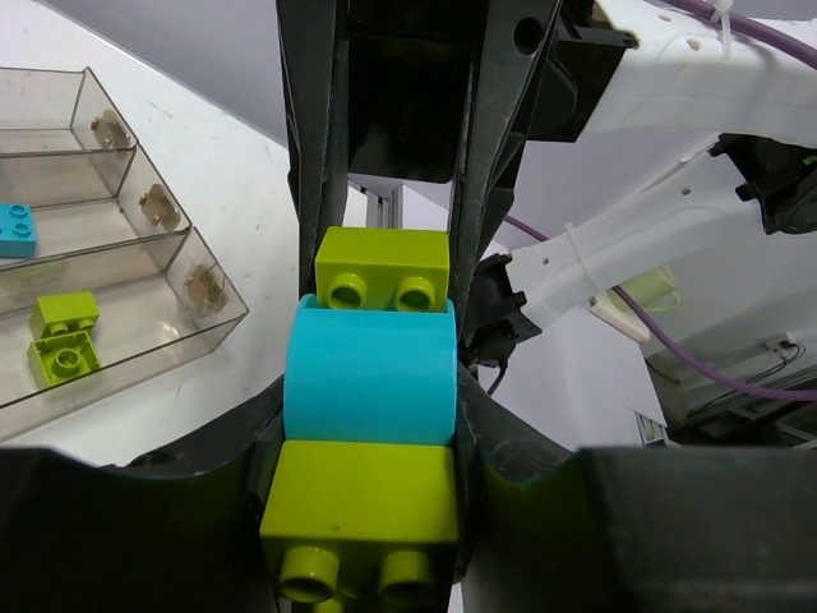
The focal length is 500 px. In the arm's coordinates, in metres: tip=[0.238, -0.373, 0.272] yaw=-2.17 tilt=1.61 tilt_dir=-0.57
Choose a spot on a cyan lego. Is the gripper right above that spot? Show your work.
Cyan lego: pixel (370, 377)
Going straight down, the gripper lands at: (381, 367)
Gap right in the image: about -0.027 m
Gap up in the image: about -0.035 m
Image right, in the arm's axes = (cos(yaw), sin(yaw)) = (cos(-2.17), sin(-2.17)) = (-0.564, -0.826)
Image up, in the arm's axes = (-sin(yaw), cos(yaw)) = (0.826, -0.564)
Move = gap right * image right + gap up * image up = -0.027 * (-0.564, -0.826) + (-0.035) * (0.826, -0.564) = (-0.014, 0.042) m
Goal = tip + move = (0.238, -0.373) + (-0.014, 0.042) = (0.224, -0.331) m
Length of the move = sqrt((-0.014)^2 + 0.042^2) = 0.044 m
Lined up (within 0.02 m)? 0.044 >= 0.02, so no
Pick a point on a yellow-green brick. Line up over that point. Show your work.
Yellow-green brick: pixel (60, 313)
Going straight down, the gripper lands at: (381, 367)
Gap right in the image: about -0.101 m
Gap up in the image: about 0.122 m
Image right, in the arm's axes = (cos(yaw), sin(yaw)) = (cos(-2.17), sin(-2.17)) = (-0.564, -0.826)
Image up, in the arm's axes = (-sin(yaw), cos(yaw)) = (0.826, -0.564)
Move = gap right * image right + gap up * image up = -0.101 * (-0.564, -0.826) + 0.122 * (0.826, -0.564) = (0.158, 0.015) m
Goal = tip + move = (0.238, -0.373) + (0.158, 0.015) = (0.396, -0.358) m
Length of the move = sqrt(0.158^2 + 0.015^2) = 0.159 m
Lined up before moving (within 0.02 m)? 0.159 >= 0.02, so no
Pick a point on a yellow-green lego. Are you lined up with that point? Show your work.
Yellow-green lego: pixel (370, 268)
Going straight down, the gripper lands at: (381, 367)
Gap right in the image: about -0.028 m
Gap up in the image: about -0.006 m (as if seen from straight overhead; perspective puts the point's pixel above the landing spot)
Image right, in the arm's axes = (cos(yaw), sin(yaw)) = (cos(-2.17), sin(-2.17)) = (-0.564, -0.826)
Image up, in the arm's axes = (-sin(yaw), cos(yaw)) = (0.826, -0.564)
Move = gap right * image right + gap up * image up = -0.028 * (-0.564, -0.826) + (-0.006) * (0.826, -0.564) = (0.011, 0.027) m
Goal = tip + move = (0.238, -0.373) + (0.011, 0.027) = (0.249, -0.346) m
Length of the move = sqrt(0.011^2 + 0.027^2) = 0.029 m
Lined up (within 0.02 m)? 0.029 >= 0.02, so no
